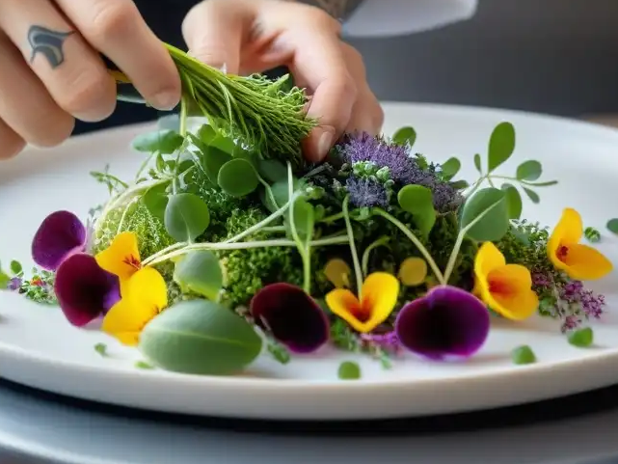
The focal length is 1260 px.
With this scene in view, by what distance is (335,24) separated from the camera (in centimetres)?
101

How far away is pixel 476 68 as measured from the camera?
248 centimetres

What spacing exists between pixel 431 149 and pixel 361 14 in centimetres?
35

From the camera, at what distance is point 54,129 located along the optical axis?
2.54 ft

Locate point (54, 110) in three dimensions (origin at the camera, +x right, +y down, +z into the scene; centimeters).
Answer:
(-16, -7, 77)

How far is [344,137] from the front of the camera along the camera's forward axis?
0.88 meters

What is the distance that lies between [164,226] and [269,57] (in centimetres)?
25

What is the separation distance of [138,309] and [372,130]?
332 millimetres

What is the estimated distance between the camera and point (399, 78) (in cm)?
248

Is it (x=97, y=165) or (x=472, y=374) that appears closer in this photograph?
(x=472, y=374)

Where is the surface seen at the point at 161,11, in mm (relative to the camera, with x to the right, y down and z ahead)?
(-166, -248, 1405)

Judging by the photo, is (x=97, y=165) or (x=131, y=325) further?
(x=97, y=165)

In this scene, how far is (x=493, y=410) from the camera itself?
664mm

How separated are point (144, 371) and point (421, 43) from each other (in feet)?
6.34

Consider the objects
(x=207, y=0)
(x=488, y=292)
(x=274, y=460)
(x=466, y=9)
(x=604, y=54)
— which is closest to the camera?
(x=274, y=460)

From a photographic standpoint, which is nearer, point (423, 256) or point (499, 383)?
point (499, 383)

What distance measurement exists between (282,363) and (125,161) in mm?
434

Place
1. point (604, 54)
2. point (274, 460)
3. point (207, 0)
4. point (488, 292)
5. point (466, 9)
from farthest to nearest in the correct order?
point (604, 54) > point (466, 9) > point (207, 0) > point (488, 292) > point (274, 460)

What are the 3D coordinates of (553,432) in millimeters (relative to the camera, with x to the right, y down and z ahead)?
(123, 100, 643)

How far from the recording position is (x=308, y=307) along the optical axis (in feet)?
2.29

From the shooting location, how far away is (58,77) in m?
0.73

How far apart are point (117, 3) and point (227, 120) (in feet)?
0.47

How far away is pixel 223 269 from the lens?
75 cm
